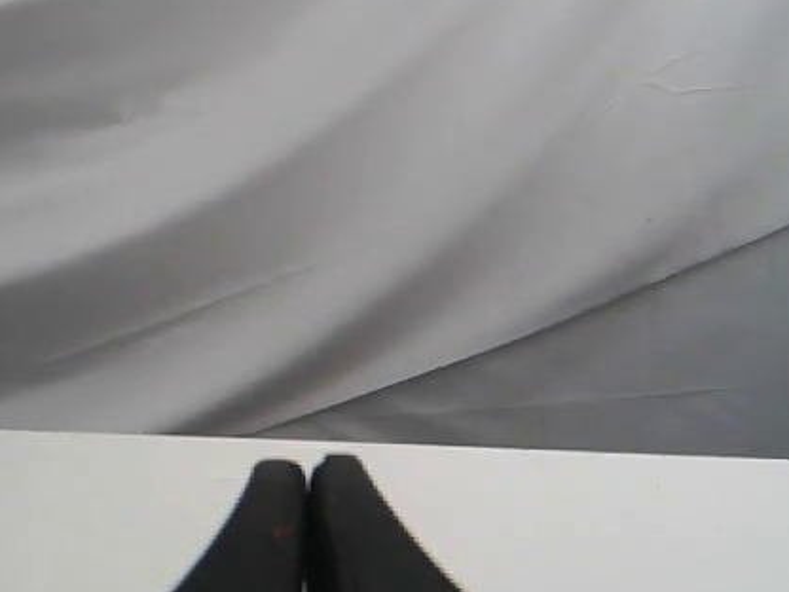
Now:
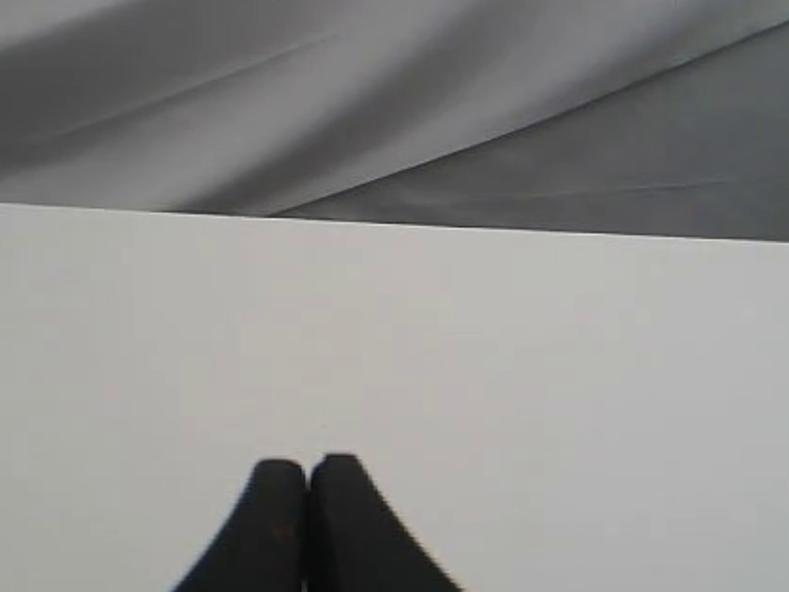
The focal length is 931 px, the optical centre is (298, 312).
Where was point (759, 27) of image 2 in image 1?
[733, 244]
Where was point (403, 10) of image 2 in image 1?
[395, 234]
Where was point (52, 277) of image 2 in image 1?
[56, 508]
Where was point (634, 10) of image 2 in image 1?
[612, 231]
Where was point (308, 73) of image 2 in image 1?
[307, 292]
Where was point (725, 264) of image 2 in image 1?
[723, 483]
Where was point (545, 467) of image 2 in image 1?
out of view
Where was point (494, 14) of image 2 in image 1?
[480, 236]
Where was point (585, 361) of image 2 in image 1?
[591, 590]
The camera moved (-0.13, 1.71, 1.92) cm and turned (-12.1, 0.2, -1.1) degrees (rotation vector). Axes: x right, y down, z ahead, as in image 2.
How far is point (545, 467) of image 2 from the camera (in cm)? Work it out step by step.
In image 1: out of view, so can't triangulate
Depth ~ 44.9 cm
